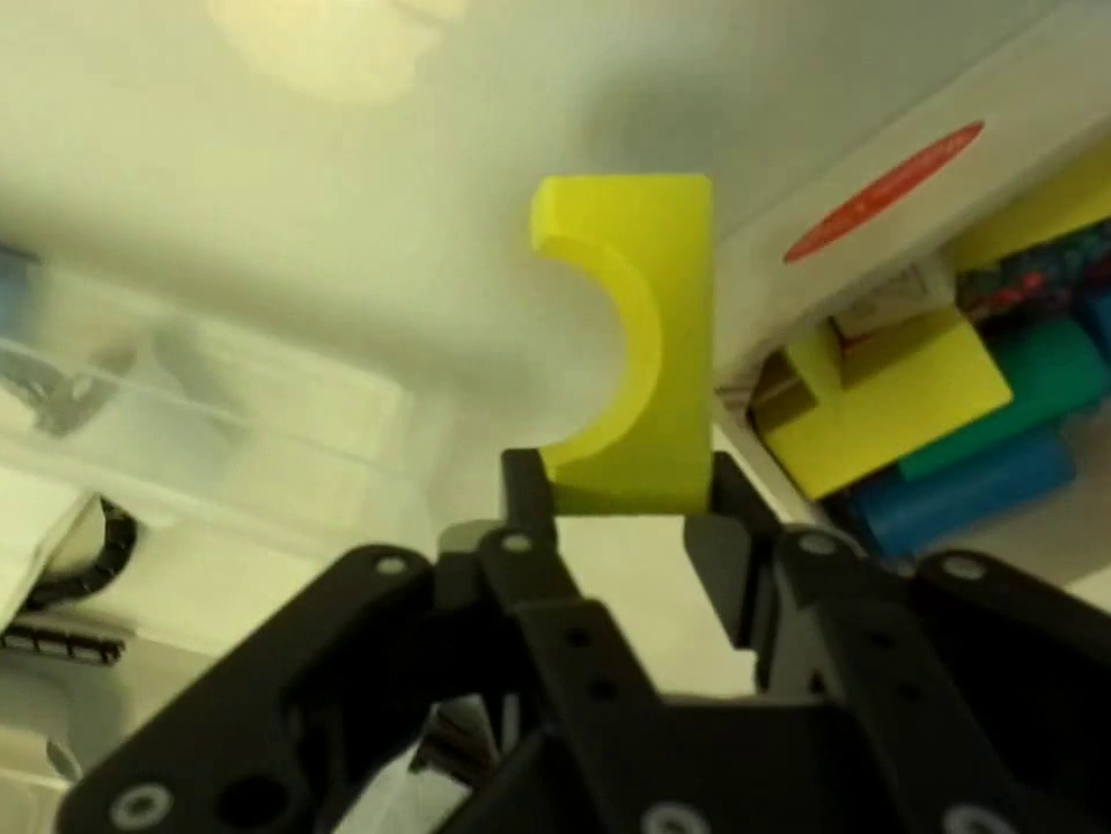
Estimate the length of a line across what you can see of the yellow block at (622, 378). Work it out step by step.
True size ~ 6.2 cm
Opposite edges: (620, 176), (625, 515)
Size in the image = sqrt((625 - 620)**2 + (515 - 176)**2) = 339 px
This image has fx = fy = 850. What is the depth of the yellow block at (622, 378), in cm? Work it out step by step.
Distance from the camera = focal length * true size / size in the image = 850 * 6.2 / 339 = 15.5 cm
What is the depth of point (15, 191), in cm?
26.1
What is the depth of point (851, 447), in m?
0.237
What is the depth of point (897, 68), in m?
0.233
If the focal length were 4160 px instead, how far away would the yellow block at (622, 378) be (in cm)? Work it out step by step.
Distance from the camera = focal length * true size / size in the image = 4160 * 6.2 / 339 = 76.1 cm
